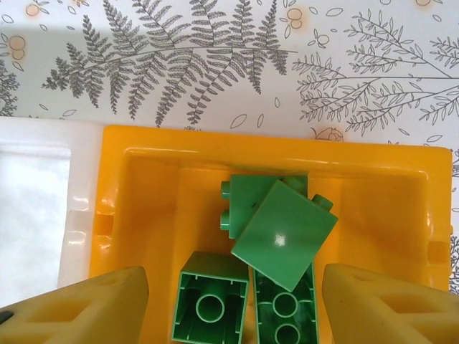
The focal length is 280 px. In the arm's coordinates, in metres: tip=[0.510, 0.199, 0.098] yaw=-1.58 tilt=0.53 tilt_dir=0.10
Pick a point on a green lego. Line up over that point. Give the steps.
Green lego: at (289, 227)
Going straight down, the gripper lands at: (238, 260)
Offset right in the picture ≈ 0.023 m
Offset up in the picture ≈ 0.013 m
Picture right, in the arm's axes = (cos(yaw), sin(yaw)) = (cos(-1.58), sin(-1.58)) = (-0.009, -1.000)
Picture up, in the arm's axes = (-sin(yaw), cos(yaw)) = (1.000, -0.009)
Move = offset right × picture right + offset up × picture up = 0.023 × (-0.009, -1.000) + 0.013 × (1.000, -0.009) = (0.013, -0.023) m
Goal = tip + move = (0.510, 0.199) + (0.013, -0.023) = (0.523, 0.176) m
Distance to move = √(0.013² + (-0.023)²) = 0.026 m
Lined up to begin with (within 0.02 m)? 0.026 ≥ 0.02, so no
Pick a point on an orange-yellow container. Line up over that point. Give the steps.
Orange-yellow container: at (160, 204)
Going straight down, the gripper lands at: (238, 260)
Offset right in the picture ≈ -0.037 m
Offset up in the picture ≈ 0.024 m
Picture right, in the arm's axes = (cos(yaw), sin(yaw)) = (cos(-1.58), sin(-1.58)) = (-0.009, -1.000)
Picture up, in the arm's axes = (-sin(yaw), cos(yaw)) = (1.000, -0.009)
Move = offset right × picture right + offset up × picture up = -0.037 × (-0.009, -1.000) + 0.024 × (1.000, -0.009) = (0.024, 0.037) m
Goal = tip + move = (0.510, 0.199) + (0.024, 0.037) = (0.534, 0.236) m
Distance to move = √(0.024² + 0.037²) = 0.044 m
Lined up to begin with (within 0.02 m)? 0.044 ≥ 0.02, so no
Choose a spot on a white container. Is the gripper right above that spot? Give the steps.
White container: at (41, 254)
Going straight down, the gripper lands at: (238, 260)
Offset right in the picture ≈ -0.127 m
Offset up in the picture ≈ -0.008 m (measured parallel to the ground, though from here the point appears above the landing spot)
Picture right, in the arm's axes = (cos(yaw), sin(yaw)) = (cos(-1.58), sin(-1.58)) = (-0.009, -1.000)
Picture up, in the arm's axes = (-sin(yaw), cos(yaw)) = (1.000, -0.009)
Move = offset right × picture right + offset up × picture up = -0.127 × (-0.009, -1.000) + (-0.008) × (1.000, -0.009) = (-0.007, 0.127) m
Goal = tip + move = (0.510, 0.199) + (-0.007, 0.127) = (0.503, 0.326) m
Distance to move = √((-0.007)² + 0.127²) = 0.127 m
Lined up (within 0.02 m)? 0.127 ≥ 0.02, so no
